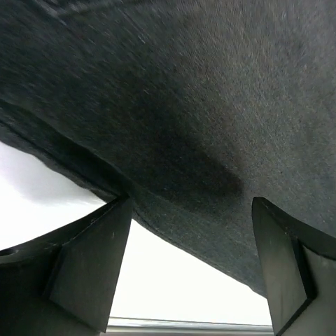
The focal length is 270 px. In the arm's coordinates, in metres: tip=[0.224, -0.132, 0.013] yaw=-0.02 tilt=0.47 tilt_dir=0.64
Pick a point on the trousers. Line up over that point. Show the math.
Trousers: at (255, 105)
Spot straight below the gripper: (184, 191)
Gap right in the image ≈ 0.042 m
Gap up in the image ≈ 0.045 m
Image right, in the arm's axes = (cos(yaw), sin(yaw)) = (cos(-0.02), sin(-0.02)) = (1.000, -0.020)
Image up, in the arm's axes = (-sin(yaw), cos(yaw)) = (0.020, 1.000)
Move = gap right × image right + gap up × image up = 0.042 × (1.000, -0.020) + 0.045 × (0.020, 1.000) = (0.043, 0.044) m
New position = tip + move = (0.224, -0.132) + (0.043, 0.044) = (0.267, -0.088) m
Length of the move = √(0.043² + 0.044²) = 0.062 m
Lined up already (within 0.02 m)? 0.062 ≥ 0.02, so no
